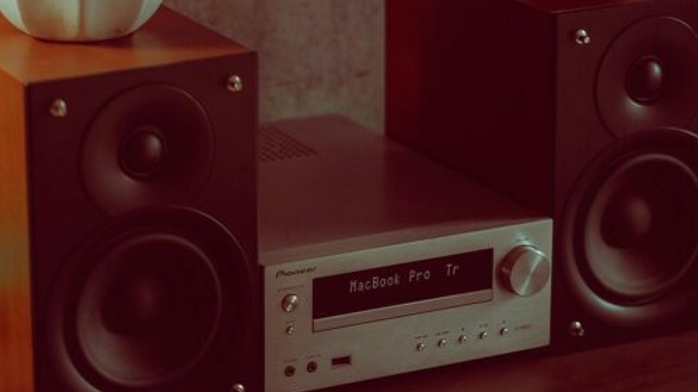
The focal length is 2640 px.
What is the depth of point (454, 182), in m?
1.840
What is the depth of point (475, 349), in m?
1.755
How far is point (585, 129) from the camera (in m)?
1.757
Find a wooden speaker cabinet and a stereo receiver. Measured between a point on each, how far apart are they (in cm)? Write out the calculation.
Wooden speaker cabinet: at (97, 221), depth ≈ 162.5 cm
Stereo receiver: at (387, 259), depth ≈ 171.6 cm
Gap across the image ≈ 18.5 cm
Depth gap = 171.6 − 162.5 = 9.1 cm
Distance = √(gap across the image² + depth gap²) = √(18.5² + 9.1²) = 20.6 cm
